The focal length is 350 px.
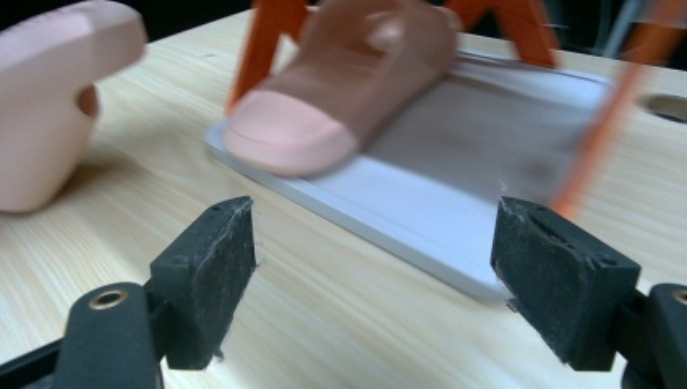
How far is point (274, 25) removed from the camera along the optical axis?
27.6cm

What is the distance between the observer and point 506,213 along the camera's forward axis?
88 mm

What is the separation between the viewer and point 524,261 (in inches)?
3.22

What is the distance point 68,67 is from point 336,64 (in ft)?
0.575

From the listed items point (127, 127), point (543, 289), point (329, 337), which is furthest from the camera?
point (127, 127)

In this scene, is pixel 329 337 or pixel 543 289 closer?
pixel 543 289

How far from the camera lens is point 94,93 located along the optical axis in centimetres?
20.2

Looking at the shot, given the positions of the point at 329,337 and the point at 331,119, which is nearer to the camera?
the point at 329,337

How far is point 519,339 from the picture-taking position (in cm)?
14.9

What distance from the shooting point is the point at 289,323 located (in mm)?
160

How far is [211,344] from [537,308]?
7.0 cm

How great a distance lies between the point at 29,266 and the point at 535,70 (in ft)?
1.312

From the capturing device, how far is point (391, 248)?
184mm

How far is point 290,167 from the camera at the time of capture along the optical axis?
206 mm

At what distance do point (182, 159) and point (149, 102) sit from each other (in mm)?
115

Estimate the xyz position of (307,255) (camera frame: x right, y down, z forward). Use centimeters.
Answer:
(-1.9, 3.3, 18.9)

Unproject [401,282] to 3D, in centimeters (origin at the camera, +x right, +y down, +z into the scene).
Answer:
(2.9, 4.4, 17.3)
